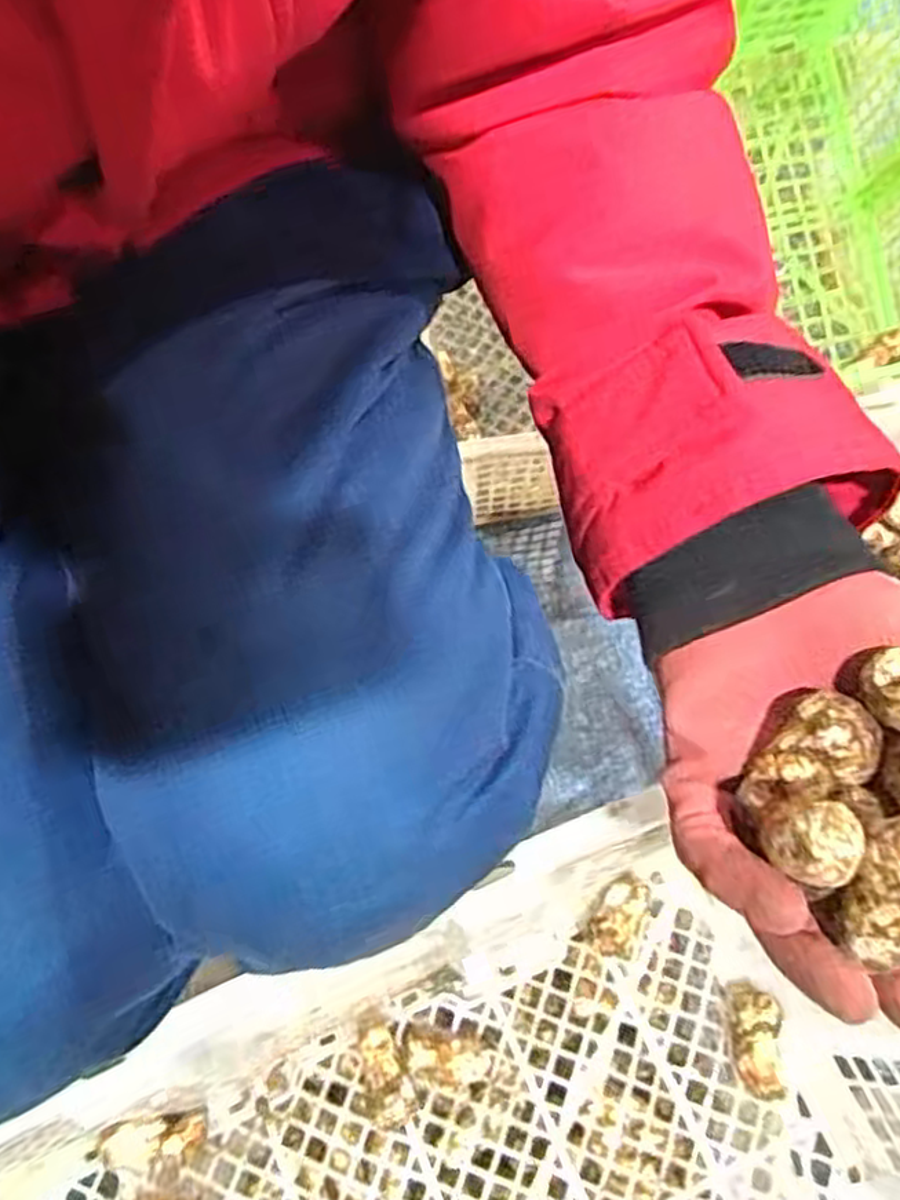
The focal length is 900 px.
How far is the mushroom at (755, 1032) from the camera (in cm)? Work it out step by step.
Edge pixels: (751, 982), (758, 1098)
Real size ≈ 6.0 cm
Apparent size = √((758 - 751)² + (1098 - 982)²) = 116 px
Depth = focal length · real size / apparent size = 900 · 6.0 / 116 = 46.6 cm
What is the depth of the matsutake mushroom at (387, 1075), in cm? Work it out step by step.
Edge pixels: (371, 1025), (399, 1128)
Real size ≈ 5.7 cm
Apparent size = √((399 - 371)² + (1128 - 1025)²) = 107 px
Depth = focal length · real size / apparent size = 900 · 5.7 / 107 = 47.9 cm
